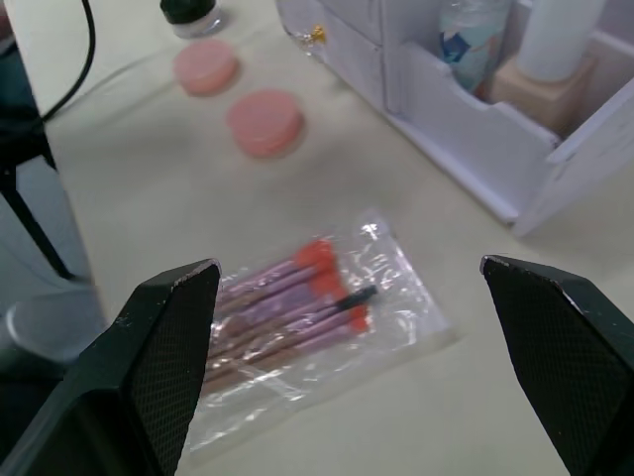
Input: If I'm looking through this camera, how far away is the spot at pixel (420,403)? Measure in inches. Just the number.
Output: 7
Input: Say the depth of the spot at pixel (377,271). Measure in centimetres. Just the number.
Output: 23
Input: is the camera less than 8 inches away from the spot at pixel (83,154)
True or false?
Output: false
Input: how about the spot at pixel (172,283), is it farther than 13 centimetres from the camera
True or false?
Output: false
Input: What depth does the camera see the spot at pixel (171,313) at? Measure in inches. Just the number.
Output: 3
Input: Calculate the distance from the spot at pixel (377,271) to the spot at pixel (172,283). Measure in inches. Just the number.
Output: 6
